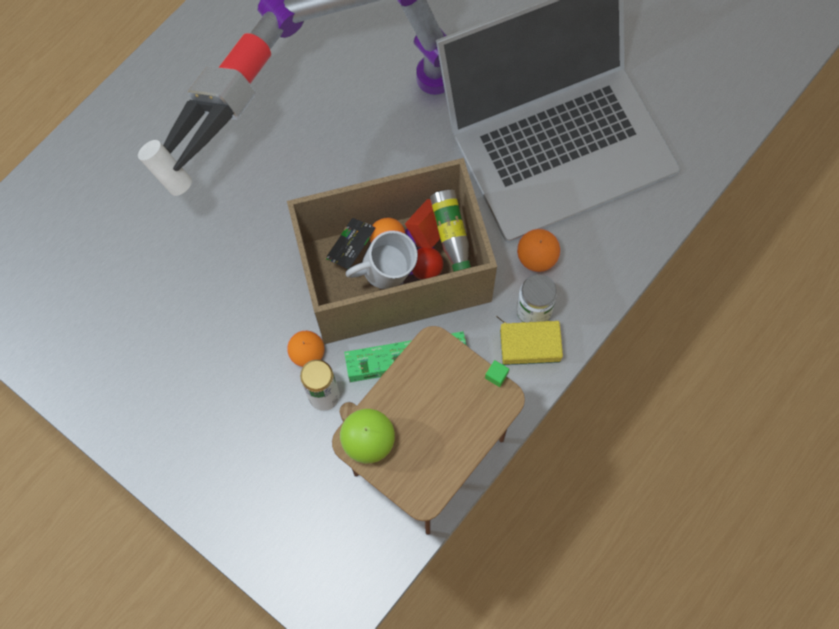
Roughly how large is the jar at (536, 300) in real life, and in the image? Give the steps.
True size ~ 8.1 cm
Edges: (536, 274), (536, 321)
Size in the image = 321 - 274 = 47 px
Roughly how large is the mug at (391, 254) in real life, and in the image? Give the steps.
True size ~ 9.7 cm
Edges: (369, 282), (408, 236)
Size in the image = sqrt((408 - 369)**2 + (282 - 236)**2) = 60 px
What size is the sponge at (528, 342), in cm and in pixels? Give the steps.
True size ~ 10.2 cm
Edges: (500, 344), (561, 341)
Size in the image = sqrt((561 - 500)**2 + (344 - 341)**2) = 61 px
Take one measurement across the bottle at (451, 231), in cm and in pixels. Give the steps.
True size ~ 13.2 cm
Edges: (441, 192), (462, 269)
Size in the image = sqrt((462 - 441)**2 + (269 - 192)**2) = 80 px
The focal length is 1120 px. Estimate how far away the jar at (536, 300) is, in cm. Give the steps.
Depth = focal length * true size / size in the image = 1120 * 8.1 / 47 = 193.0 cm
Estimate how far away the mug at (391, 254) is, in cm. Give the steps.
Depth = focal length * true size / size in the image = 1120 * 9.7 / 60 = 181.1 cm
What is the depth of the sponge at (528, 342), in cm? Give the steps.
Depth = focal length * true size / size in the image = 1120 * 10.2 / 61 = 187.3 cm
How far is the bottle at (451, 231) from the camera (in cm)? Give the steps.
Depth = focal length * true size / size in the image = 1120 * 13.2 / 80 = 184.8 cm
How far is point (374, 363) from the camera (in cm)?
187.2
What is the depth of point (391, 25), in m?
2.126
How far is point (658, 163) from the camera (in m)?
2.014
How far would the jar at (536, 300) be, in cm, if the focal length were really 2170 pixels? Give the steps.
Depth = focal length * true size / size in the image = 2170 * 8.1 / 47 = 374.0 cm
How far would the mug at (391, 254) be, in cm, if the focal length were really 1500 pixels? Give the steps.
Depth = focal length * true size / size in the image = 1500 * 9.7 / 60 = 242.5 cm
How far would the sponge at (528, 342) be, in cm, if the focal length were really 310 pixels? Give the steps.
Depth = focal length * true size / size in the image = 310 * 10.2 / 61 = 51.8 cm
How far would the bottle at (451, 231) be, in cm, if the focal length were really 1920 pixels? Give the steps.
Depth = focal length * true size / size in the image = 1920 * 13.2 / 80 = 316.8 cm
